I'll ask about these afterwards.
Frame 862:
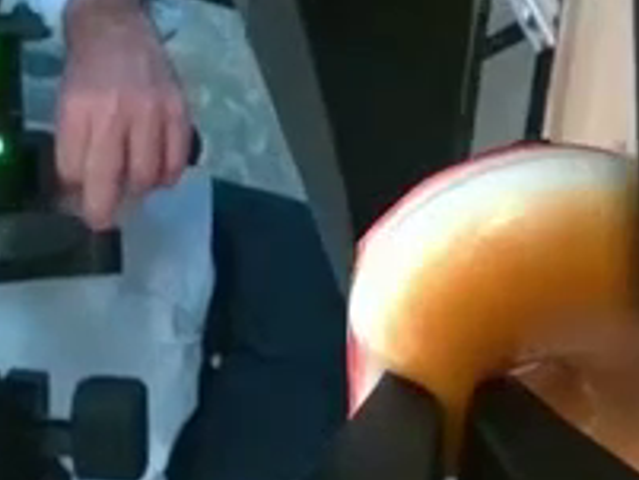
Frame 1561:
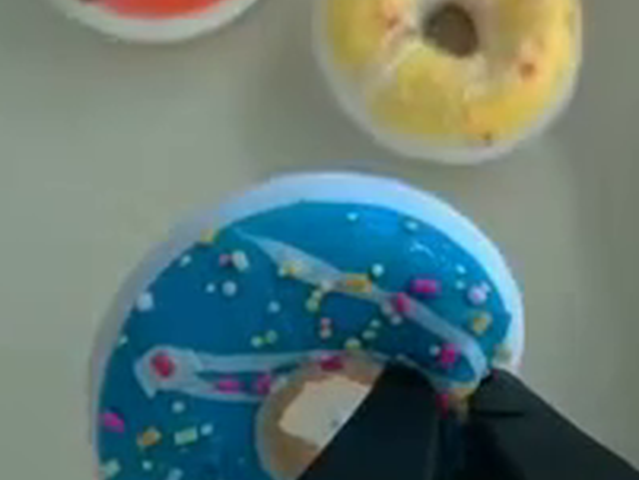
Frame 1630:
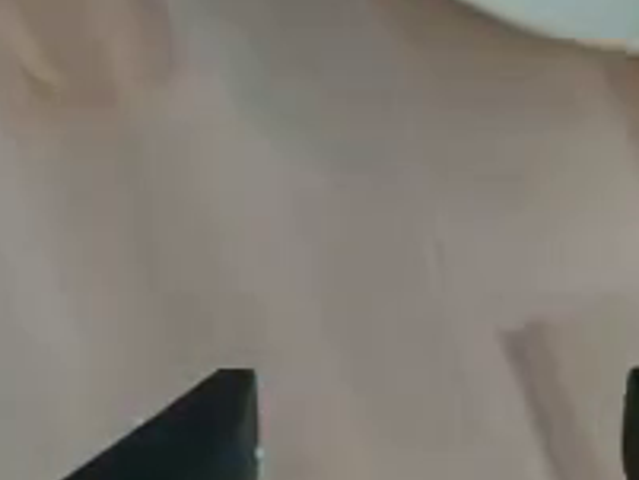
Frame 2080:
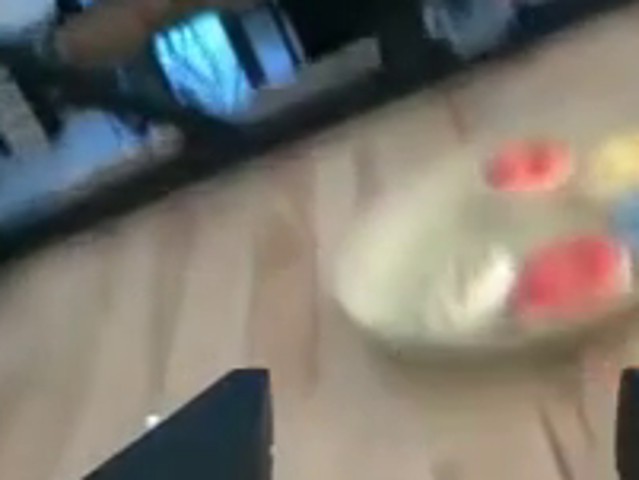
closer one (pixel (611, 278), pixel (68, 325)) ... pixel (611, 278)
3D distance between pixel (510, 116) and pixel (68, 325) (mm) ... 309
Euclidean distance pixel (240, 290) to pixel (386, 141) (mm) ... 175
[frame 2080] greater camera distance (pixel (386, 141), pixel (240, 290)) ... pixel (386, 141)
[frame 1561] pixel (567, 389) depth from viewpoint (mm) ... 193
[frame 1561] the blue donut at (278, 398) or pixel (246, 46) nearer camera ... blue donut at (278, 398)
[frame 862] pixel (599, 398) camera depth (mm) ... 105
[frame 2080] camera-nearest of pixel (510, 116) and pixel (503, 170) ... pixel (503, 170)
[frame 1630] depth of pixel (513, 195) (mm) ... 238
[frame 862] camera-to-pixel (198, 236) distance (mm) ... 854
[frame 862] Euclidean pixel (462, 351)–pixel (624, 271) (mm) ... 17
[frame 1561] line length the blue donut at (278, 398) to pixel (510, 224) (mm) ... 104
